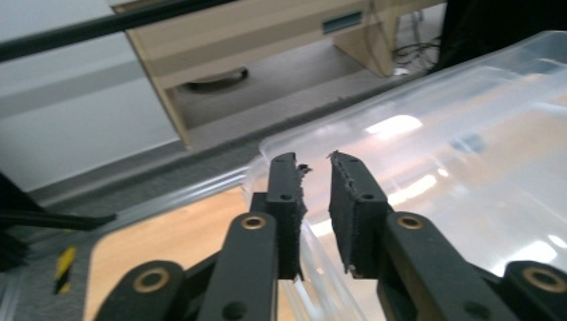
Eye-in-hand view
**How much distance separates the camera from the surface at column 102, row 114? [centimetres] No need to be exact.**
Around 118cm.

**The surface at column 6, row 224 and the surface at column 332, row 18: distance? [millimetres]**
About 1541mm.

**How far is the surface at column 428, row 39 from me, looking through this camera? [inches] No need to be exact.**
Estimated at 75in.

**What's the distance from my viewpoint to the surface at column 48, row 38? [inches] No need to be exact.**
Maybe 28in.

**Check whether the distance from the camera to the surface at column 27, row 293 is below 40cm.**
no

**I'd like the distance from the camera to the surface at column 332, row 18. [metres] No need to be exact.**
Its depth is about 1.33m.

